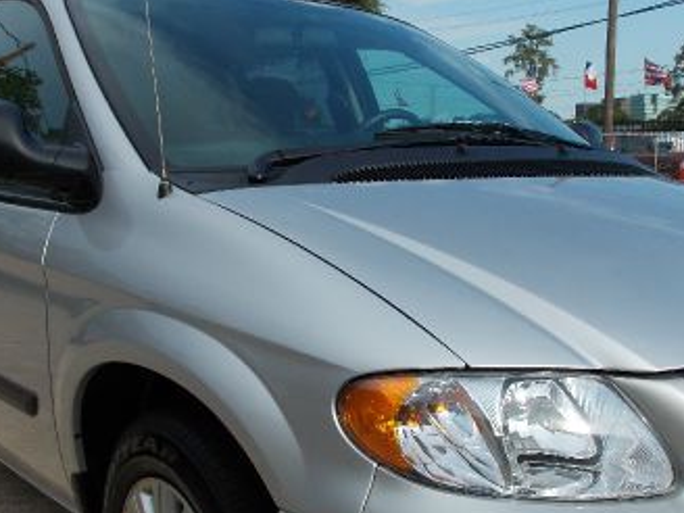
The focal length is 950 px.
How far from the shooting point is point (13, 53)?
2771 millimetres

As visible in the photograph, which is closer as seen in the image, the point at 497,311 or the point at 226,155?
the point at 497,311

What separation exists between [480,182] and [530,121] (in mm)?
825

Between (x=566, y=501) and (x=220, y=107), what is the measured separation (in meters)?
1.36

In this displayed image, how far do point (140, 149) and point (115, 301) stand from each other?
368mm

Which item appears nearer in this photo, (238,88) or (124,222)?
(124,222)

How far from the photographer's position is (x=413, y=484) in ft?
4.76

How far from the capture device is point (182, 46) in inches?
99.2

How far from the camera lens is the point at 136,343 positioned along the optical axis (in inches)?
74.8

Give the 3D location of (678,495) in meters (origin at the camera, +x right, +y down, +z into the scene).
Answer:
(0.53, 0.38, 1.45)

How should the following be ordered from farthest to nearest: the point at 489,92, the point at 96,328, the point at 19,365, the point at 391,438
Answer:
the point at 489,92
the point at 19,365
the point at 96,328
the point at 391,438

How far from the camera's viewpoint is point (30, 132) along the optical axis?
2.39m

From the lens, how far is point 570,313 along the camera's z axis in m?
1.59

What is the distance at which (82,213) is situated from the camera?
2.20m

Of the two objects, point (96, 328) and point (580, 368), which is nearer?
point (580, 368)

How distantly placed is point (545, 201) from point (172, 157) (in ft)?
2.74

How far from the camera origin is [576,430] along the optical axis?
148 cm

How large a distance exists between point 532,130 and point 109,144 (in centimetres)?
129

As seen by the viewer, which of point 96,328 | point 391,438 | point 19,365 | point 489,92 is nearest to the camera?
point 391,438

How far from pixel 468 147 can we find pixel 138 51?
2.86 feet

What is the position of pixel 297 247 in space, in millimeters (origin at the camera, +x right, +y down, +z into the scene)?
(-81, -16, 1757)

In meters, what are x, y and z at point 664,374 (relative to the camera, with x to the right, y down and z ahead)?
(0.52, 0.19, 1.51)

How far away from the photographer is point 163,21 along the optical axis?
2.61m
